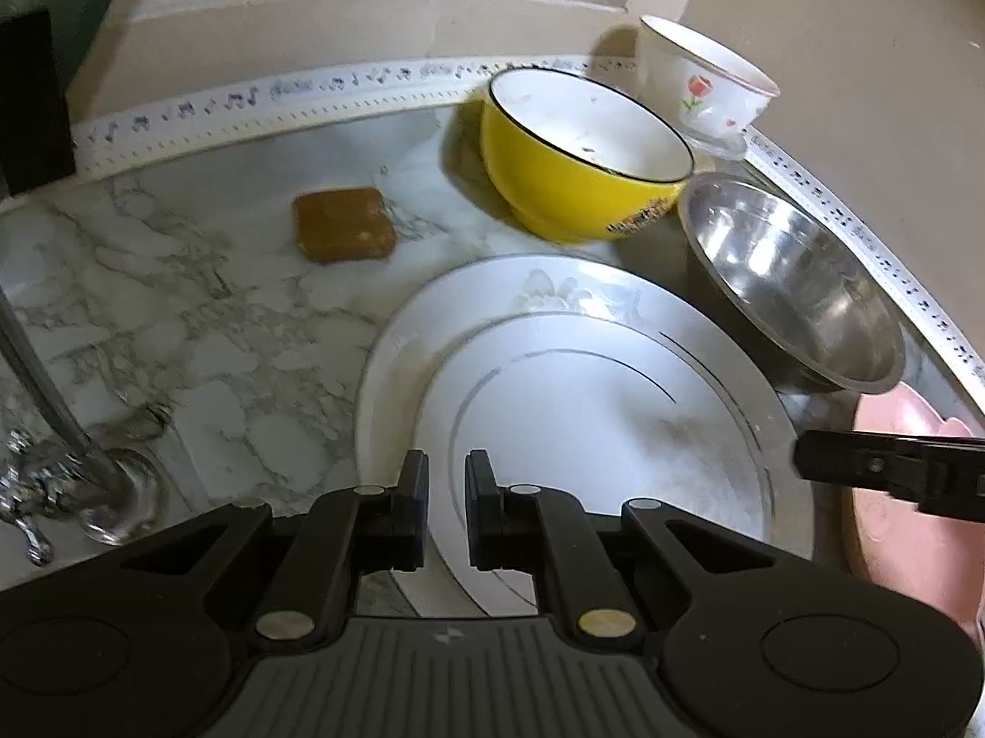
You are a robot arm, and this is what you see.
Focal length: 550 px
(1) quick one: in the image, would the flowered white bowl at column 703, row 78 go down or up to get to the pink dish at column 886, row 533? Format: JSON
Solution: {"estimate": "down"}
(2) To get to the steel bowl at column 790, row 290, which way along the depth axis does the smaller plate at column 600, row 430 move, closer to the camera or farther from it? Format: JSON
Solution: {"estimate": "farther"}
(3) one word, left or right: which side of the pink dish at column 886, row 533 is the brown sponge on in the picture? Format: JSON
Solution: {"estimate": "left"}
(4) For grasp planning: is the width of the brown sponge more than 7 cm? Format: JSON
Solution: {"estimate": false}
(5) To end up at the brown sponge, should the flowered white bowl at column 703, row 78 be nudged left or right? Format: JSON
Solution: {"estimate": "left"}
